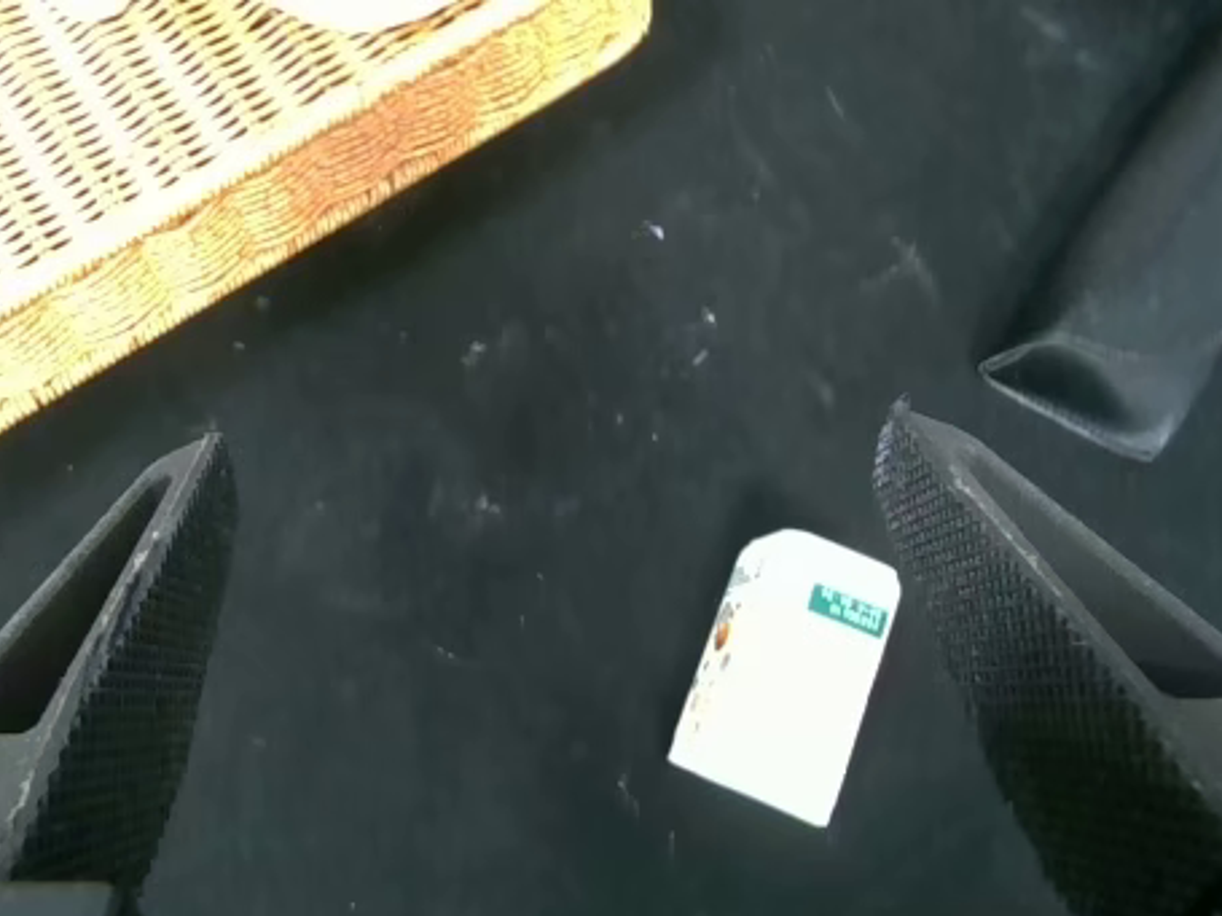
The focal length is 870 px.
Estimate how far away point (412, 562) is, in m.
0.295
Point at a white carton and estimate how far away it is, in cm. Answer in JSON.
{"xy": [774, 713], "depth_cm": 25.1}
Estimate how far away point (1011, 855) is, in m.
0.284
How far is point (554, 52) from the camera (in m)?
0.302
